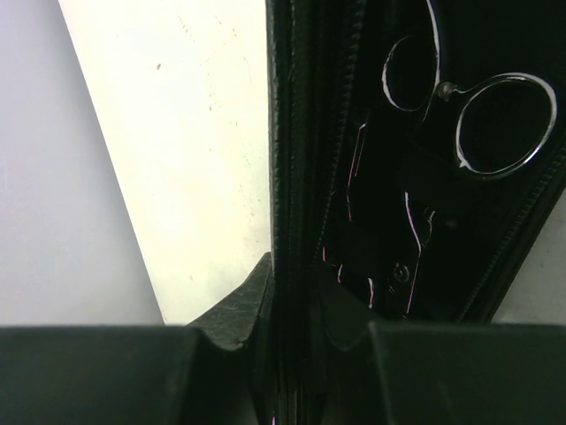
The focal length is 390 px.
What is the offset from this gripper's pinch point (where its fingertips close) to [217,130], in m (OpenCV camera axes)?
(-0.050, -0.076, 0.123)

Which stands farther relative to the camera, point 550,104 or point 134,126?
point 134,126

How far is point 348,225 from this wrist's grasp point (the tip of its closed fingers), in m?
0.031

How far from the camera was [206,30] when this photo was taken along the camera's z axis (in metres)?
0.242

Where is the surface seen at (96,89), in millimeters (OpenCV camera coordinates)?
(-289, -191, 606)

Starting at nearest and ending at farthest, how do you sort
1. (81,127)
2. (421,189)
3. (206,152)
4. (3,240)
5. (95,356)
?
(95,356)
(421,189)
(206,152)
(3,240)
(81,127)

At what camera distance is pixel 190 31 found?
0.263 meters

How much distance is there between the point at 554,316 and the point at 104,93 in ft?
1.971

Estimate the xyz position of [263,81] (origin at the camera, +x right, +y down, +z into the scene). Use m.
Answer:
(-0.010, -0.070, 0.204)

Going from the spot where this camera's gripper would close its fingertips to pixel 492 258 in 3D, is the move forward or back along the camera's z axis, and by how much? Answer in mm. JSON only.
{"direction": "back", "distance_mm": 31}

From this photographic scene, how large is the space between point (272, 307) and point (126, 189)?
590 millimetres

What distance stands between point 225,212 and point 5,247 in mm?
535

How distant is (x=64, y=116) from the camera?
0.687 metres

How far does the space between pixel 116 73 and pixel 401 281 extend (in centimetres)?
45.3

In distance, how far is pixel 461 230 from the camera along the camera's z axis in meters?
0.124

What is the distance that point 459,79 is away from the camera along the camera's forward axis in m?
0.108

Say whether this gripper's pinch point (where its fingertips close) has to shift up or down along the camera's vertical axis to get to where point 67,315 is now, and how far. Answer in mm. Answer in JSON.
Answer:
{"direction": "down", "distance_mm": 163}

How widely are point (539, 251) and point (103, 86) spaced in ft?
1.934

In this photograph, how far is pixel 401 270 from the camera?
0.495 ft

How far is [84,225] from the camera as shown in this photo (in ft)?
2.296

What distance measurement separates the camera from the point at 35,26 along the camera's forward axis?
2.202 feet

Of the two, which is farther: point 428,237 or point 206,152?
point 206,152

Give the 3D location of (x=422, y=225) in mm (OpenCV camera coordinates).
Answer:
(50, 5, 136)

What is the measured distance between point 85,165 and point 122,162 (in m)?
0.145

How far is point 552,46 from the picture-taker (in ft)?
0.289

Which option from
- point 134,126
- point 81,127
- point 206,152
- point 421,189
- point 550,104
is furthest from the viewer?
point 81,127

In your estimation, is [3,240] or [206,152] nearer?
[206,152]
